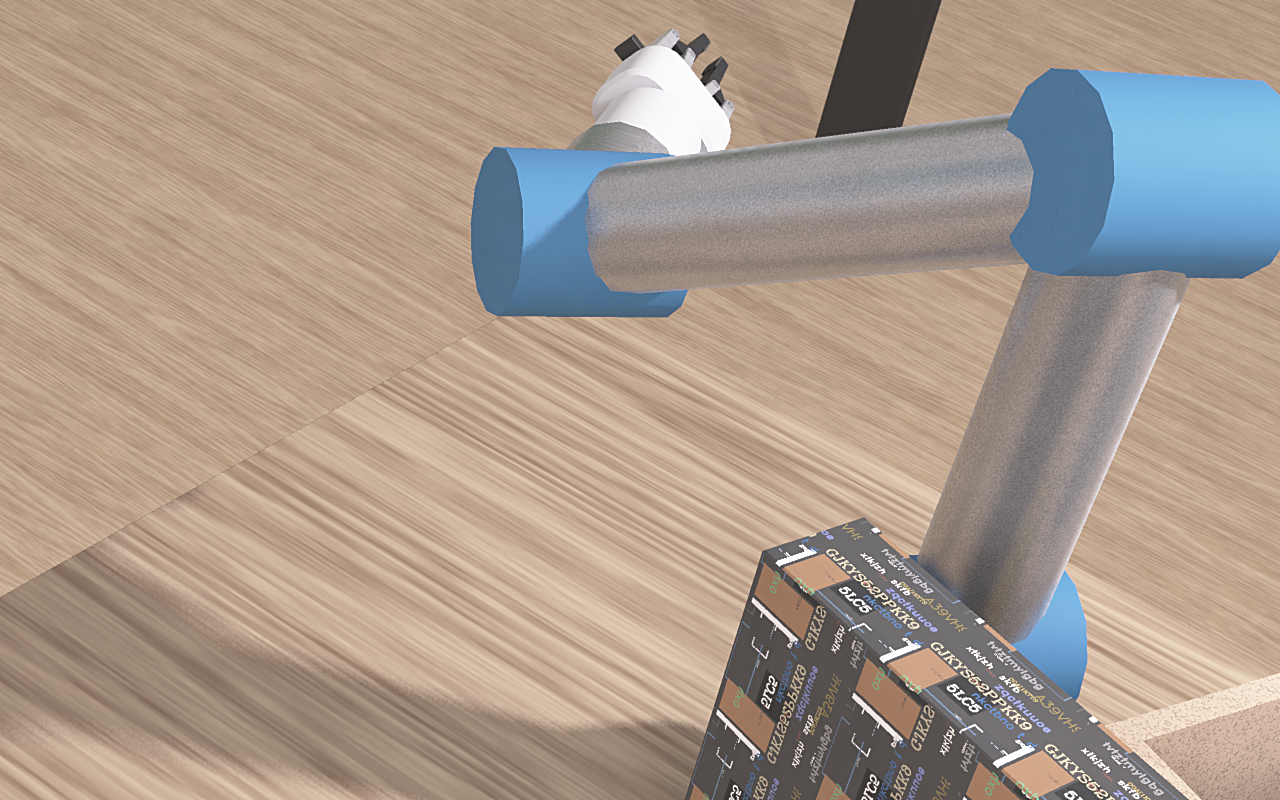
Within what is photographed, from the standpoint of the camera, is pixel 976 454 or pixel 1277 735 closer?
pixel 976 454

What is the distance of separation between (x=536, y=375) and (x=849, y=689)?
0.65 metres

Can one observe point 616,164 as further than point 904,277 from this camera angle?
No

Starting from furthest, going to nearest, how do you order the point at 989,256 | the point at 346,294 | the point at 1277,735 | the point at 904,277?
the point at 904,277
the point at 346,294
the point at 1277,735
the point at 989,256

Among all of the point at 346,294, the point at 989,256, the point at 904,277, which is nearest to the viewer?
the point at 989,256

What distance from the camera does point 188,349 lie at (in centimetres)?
292.3

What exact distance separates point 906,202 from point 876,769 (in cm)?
25.7

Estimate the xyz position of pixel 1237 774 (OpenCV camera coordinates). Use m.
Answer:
(0.289, 0.181, 1.022)

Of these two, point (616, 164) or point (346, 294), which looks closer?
point (616, 164)

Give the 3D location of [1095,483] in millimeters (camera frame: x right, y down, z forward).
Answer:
(201, 37, 934)

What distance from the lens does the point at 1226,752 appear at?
39.40 inches

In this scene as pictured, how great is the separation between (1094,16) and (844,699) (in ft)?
13.82

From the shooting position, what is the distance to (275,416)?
2837mm

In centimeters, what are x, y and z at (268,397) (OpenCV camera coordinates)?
(-50.4, -0.3, 287.0)

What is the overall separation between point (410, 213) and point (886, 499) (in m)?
2.10

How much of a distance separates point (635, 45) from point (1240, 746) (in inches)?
19.79

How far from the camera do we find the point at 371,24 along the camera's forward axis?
154.23 inches

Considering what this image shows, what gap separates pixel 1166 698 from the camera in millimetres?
1260

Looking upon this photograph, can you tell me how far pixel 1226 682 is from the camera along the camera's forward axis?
128.6 cm

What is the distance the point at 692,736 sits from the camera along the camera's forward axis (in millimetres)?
1142

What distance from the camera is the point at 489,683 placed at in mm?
1142

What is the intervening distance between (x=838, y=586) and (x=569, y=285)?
0.940ft

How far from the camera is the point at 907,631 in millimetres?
781
